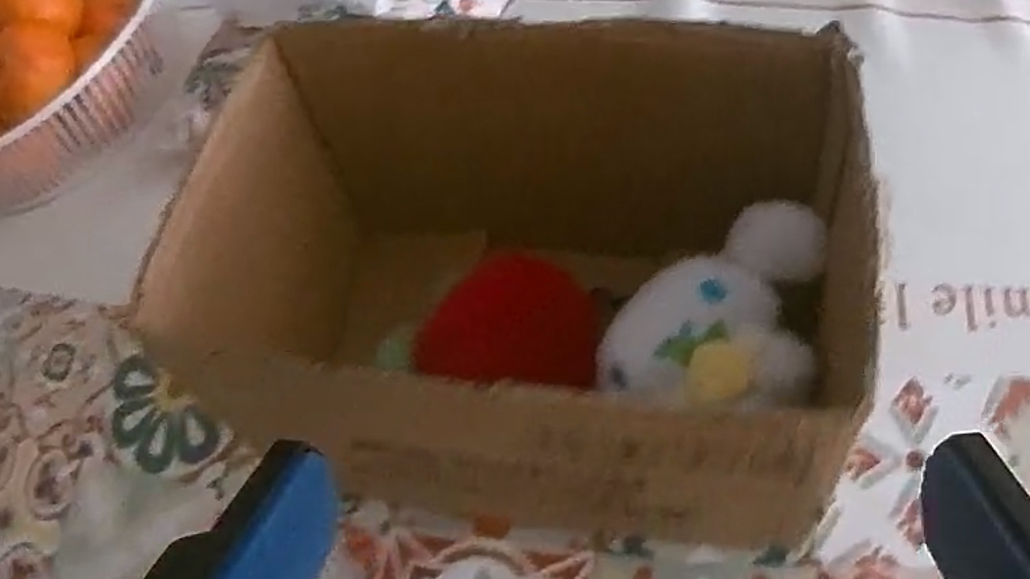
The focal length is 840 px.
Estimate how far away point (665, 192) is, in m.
0.368
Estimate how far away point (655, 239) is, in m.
0.397
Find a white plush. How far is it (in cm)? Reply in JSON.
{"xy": [697, 339], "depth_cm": 31.1}
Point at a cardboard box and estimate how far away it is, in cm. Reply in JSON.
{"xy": [366, 161], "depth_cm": 37.8}
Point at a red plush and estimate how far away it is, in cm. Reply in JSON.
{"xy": [517, 321], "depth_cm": 33.0}
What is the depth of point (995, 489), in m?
0.093
